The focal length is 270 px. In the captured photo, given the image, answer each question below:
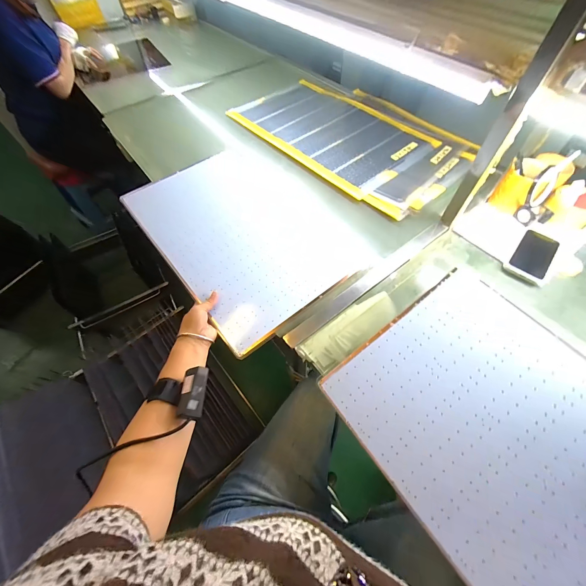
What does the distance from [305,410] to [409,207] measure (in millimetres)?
537

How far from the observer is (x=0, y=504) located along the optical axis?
29.33 inches

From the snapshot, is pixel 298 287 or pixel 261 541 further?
pixel 298 287

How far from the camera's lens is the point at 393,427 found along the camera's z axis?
17.10 inches

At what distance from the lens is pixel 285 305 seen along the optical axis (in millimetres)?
551

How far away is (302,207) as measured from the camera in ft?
2.34

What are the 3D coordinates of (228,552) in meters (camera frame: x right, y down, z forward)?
(-0.048, 0.194, 0.204)

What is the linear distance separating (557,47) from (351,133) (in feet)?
1.79

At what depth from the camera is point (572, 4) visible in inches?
13.64

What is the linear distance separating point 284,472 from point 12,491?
84.8cm

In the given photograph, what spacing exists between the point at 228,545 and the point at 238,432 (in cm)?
62.0

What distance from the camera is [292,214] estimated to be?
69.8 cm

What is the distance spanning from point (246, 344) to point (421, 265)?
41.7cm

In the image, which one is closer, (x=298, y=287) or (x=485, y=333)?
(x=485, y=333)

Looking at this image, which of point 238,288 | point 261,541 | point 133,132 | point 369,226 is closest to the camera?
point 261,541

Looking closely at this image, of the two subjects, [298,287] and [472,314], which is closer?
[472,314]

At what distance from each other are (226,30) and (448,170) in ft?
5.54

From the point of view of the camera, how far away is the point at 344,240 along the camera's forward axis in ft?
2.13

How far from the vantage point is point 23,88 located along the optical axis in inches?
43.77

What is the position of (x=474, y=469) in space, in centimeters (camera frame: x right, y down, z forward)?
(26.0, 25.4, 39.3)

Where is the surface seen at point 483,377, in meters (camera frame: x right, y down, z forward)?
(0.302, 0.133, 0.433)

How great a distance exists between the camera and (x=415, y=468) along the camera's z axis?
0.41m

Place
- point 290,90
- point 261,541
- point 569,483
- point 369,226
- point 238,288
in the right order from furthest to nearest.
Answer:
point 290,90, point 369,226, point 238,288, point 569,483, point 261,541
